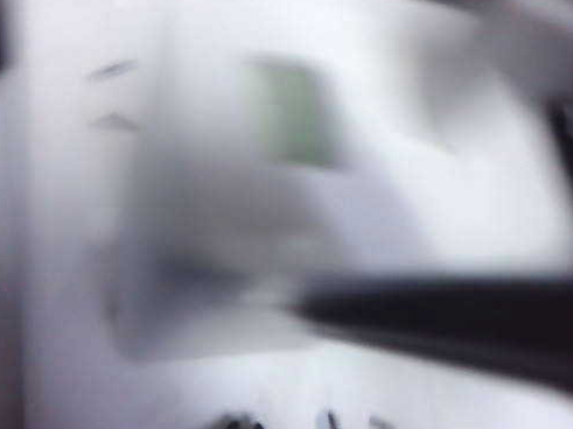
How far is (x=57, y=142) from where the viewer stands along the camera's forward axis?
14.9 centimetres

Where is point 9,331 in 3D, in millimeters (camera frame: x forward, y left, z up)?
(126, 65, -27)

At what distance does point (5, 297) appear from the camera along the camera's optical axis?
5.06 inches

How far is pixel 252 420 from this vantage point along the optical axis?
0.428 feet

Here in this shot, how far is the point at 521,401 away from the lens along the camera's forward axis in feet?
0.596

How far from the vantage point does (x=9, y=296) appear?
5.08 inches

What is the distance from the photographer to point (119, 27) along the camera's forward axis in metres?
0.174

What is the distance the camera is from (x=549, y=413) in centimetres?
18.6

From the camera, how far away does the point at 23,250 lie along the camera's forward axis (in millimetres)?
135

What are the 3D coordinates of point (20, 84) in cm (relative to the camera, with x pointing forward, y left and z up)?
(15.2, 7.5, 3.7)

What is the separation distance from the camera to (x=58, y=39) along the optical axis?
16.3 cm

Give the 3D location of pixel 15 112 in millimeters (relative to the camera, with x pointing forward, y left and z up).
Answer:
(148, 74, 28)
